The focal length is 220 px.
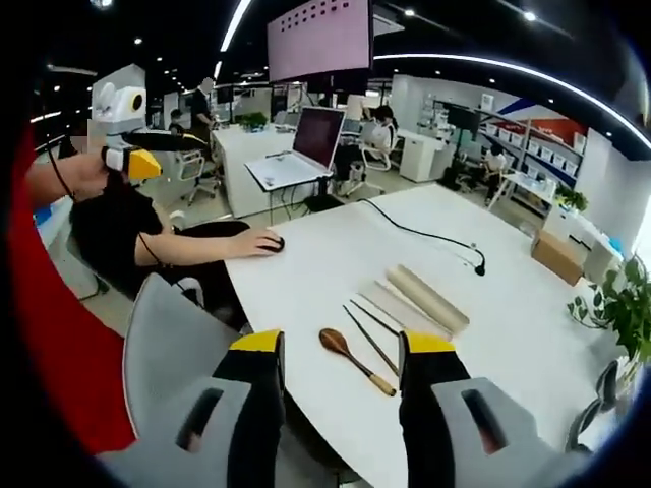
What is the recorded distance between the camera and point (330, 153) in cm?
74.5

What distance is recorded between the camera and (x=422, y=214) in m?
0.83

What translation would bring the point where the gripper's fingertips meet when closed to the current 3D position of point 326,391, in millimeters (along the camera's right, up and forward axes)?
(-26, -197, 160)

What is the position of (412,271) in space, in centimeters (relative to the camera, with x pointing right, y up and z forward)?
(19.3, -8.4, 50.6)

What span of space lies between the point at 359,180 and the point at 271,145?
1.31 metres

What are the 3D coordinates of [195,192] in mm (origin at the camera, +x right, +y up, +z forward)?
(-2007, 656, 2599)

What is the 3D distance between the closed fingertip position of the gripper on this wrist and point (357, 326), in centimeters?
30.2

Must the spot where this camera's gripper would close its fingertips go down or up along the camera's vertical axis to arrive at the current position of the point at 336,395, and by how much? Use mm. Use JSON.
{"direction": "down", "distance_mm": 202}

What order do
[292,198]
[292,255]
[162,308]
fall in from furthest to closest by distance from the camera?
1. [292,198]
2. [292,255]
3. [162,308]

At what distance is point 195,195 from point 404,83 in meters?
5.93

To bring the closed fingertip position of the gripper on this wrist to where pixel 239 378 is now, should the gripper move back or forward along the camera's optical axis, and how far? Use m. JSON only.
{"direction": "back", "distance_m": 0.066}

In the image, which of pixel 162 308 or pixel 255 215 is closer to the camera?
pixel 162 308

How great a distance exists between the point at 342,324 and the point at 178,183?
13.345ft

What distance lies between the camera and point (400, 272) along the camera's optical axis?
0.52 metres

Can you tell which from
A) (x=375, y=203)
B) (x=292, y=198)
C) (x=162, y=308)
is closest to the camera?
(x=162, y=308)

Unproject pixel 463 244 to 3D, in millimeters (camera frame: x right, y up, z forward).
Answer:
(440, -22, 646)

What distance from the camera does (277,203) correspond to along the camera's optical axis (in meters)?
2.56

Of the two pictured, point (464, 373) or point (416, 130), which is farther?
point (416, 130)

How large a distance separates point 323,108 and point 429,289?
75.9 cm

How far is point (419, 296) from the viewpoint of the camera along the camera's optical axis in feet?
1.50

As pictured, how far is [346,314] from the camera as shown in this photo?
427 mm

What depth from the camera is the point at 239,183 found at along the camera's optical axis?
210.2 centimetres

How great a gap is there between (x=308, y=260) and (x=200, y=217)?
232.0 centimetres

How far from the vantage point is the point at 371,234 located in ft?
2.24

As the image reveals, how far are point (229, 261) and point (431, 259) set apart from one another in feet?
1.88

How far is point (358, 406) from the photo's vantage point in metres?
0.27

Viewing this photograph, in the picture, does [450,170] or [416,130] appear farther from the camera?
[416,130]
